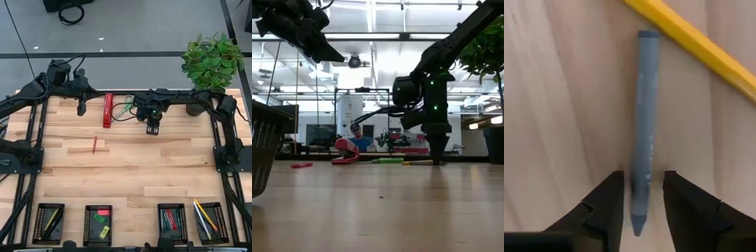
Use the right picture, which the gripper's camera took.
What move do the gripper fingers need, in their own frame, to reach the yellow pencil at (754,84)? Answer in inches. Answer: right 1.6 inches, up 1.7 inches, back 0.0 inches
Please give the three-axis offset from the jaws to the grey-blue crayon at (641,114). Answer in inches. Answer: left 0.1 inches, up 1.2 inches, back 0.0 inches
